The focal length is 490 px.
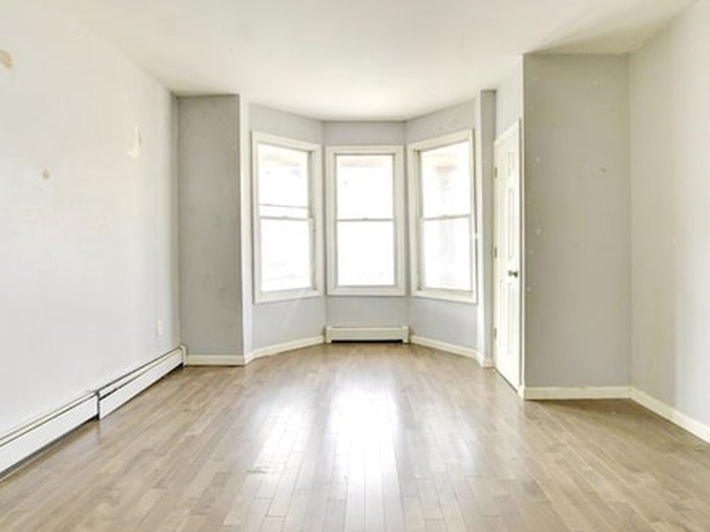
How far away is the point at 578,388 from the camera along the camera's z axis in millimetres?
3576

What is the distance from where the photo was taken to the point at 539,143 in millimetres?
3541

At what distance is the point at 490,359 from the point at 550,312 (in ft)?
3.39

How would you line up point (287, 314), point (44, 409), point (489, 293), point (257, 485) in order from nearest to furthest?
point (257, 485) < point (44, 409) < point (489, 293) < point (287, 314)

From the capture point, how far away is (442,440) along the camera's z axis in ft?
9.34

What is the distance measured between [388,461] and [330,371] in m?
1.89

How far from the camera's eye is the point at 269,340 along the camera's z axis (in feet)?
16.7

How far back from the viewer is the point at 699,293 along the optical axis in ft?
9.22

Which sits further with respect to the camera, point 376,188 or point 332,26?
point 376,188

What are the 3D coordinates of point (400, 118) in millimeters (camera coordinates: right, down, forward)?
(499, -1608, 5333)

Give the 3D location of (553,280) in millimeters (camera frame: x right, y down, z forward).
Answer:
(1454, 104, 3570)

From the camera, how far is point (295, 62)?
370 cm

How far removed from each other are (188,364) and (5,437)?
7.29 feet

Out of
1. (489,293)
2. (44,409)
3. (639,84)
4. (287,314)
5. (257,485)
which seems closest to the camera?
(257,485)

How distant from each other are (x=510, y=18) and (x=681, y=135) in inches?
49.4

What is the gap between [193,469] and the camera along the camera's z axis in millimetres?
2545

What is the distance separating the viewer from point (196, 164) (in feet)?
15.4

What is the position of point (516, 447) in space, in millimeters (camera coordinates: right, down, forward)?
(898, 1000, 2744)

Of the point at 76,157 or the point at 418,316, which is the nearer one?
the point at 76,157

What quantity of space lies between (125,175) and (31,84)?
43.2 inches

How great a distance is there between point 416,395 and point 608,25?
2.80 meters

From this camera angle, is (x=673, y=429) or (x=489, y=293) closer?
(x=673, y=429)
